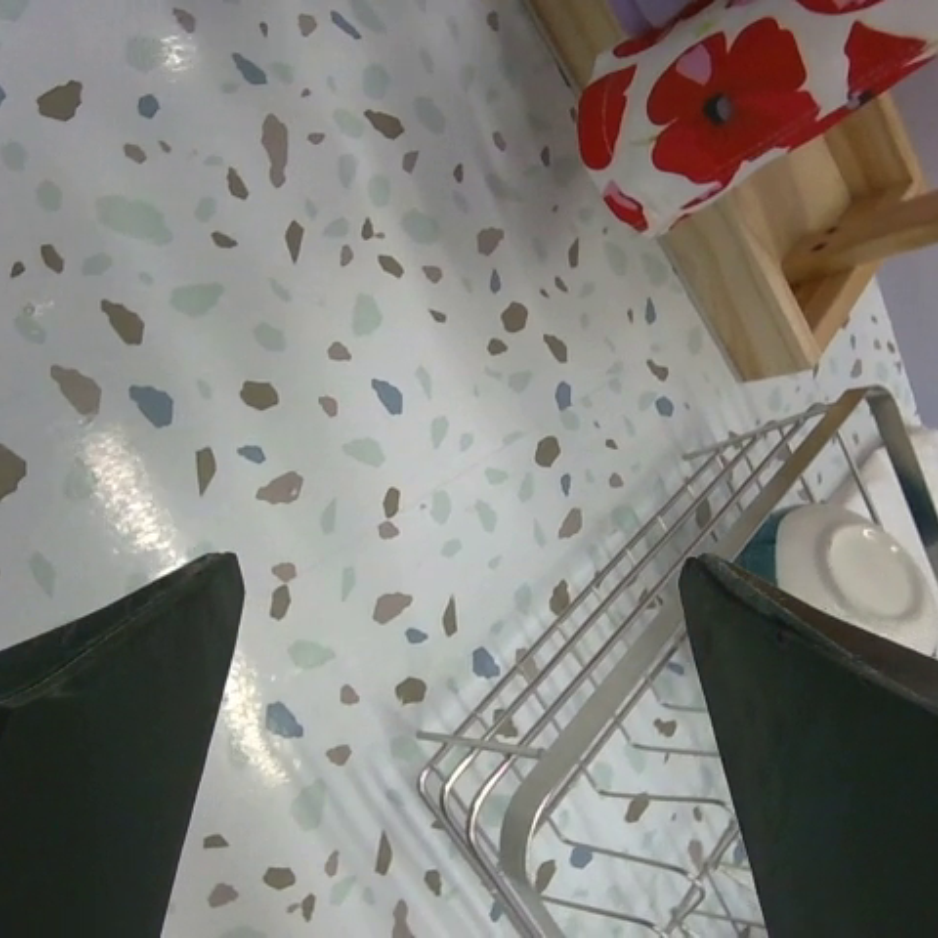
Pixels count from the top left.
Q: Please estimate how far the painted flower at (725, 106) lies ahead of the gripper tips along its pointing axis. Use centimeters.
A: 18.4 centimeters.
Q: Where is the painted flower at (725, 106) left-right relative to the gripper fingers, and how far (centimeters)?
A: 9.0 centimeters right.
